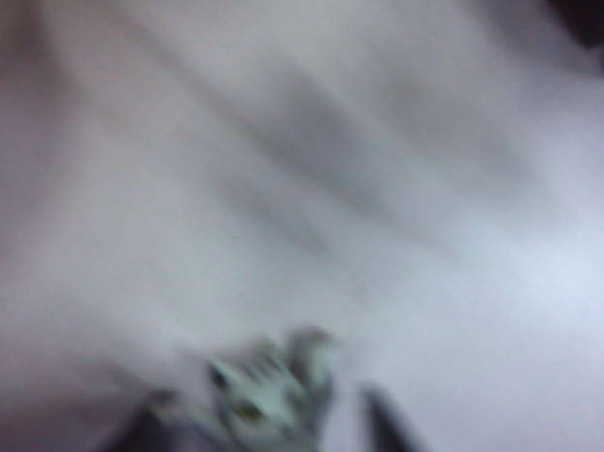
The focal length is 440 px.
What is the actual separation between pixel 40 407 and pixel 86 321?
0.069 ft

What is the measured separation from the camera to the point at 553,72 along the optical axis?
11.0cm

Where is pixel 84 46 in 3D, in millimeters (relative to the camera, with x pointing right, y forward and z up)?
(-45, 92, 37)

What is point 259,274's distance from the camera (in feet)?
0.333

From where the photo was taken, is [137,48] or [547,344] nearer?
[137,48]

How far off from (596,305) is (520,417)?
3.6 cm

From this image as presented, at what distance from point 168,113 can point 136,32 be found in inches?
0.69

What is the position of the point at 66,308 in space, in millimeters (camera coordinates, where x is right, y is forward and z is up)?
(-50, 95, -18)

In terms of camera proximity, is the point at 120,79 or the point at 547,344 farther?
the point at 547,344

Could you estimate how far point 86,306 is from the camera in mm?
96

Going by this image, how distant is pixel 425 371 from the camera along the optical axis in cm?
11.0

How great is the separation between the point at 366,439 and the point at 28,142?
9.9cm

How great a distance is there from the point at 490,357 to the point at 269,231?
0.066m

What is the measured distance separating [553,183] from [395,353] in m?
0.059

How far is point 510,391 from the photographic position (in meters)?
0.114

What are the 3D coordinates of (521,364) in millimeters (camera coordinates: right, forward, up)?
(57, 114, -36)

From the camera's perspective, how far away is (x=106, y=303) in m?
0.097

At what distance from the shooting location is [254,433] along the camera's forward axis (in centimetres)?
10.0

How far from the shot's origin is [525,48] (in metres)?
0.109

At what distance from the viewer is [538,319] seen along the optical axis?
0.375ft
